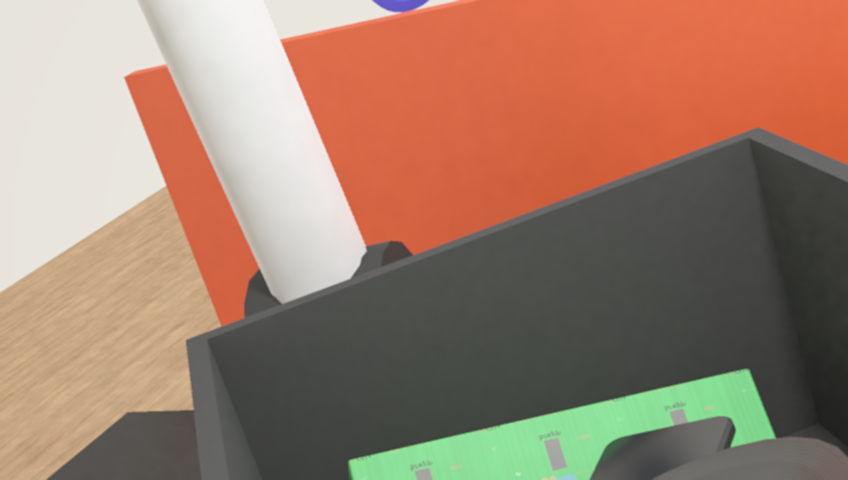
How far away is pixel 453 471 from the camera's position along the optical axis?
0.74 metres

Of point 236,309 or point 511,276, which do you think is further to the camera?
point 236,309

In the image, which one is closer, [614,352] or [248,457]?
[248,457]

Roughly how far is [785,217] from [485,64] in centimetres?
42.4

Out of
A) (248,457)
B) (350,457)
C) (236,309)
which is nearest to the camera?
(248,457)

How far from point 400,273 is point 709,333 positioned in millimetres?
219

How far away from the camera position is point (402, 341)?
2.922ft

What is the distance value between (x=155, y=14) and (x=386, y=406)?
0.31m

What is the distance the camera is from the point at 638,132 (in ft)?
3.95

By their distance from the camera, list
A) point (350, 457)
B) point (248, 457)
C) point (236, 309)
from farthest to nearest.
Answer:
point (236, 309) > point (350, 457) > point (248, 457)

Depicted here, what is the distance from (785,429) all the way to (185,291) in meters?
4.11

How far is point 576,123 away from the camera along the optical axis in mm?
1228

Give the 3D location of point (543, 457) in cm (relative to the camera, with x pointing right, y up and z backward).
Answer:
(6.4, -11.7, -74.4)

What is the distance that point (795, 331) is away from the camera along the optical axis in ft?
3.11

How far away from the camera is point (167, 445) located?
4.246ft

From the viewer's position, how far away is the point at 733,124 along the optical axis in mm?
1158

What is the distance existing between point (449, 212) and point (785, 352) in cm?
45.8

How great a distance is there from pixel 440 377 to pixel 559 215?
131mm

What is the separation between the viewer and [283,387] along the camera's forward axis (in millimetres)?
883

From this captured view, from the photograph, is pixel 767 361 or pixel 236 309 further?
pixel 236 309

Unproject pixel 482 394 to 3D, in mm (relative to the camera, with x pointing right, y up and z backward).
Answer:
(39, -102, -912)

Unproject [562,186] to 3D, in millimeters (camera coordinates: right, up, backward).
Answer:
(127, 49, -1263)

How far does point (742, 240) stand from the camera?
0.92m
